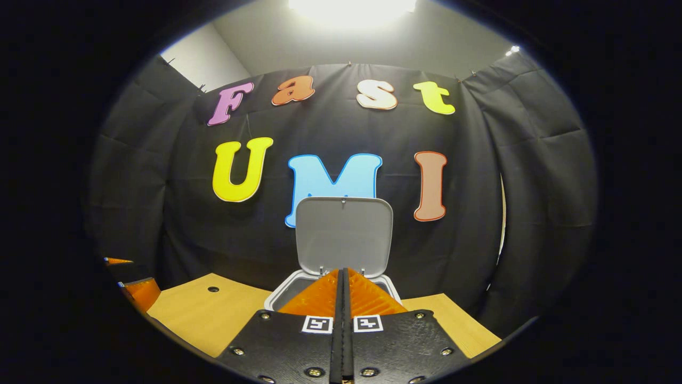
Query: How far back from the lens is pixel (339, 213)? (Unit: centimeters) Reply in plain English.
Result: From the viewpoint of this photo, pixel (339, 213) is 31.8 cm away.
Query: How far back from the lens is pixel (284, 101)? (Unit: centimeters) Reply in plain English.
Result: From the viewpoint of this photo, pixel (284, 101) is 61.6 cm away.
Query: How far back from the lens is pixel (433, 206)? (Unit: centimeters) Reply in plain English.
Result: From the viewpoint of this photo, pixel (433, 206) is 56.1 cm away.
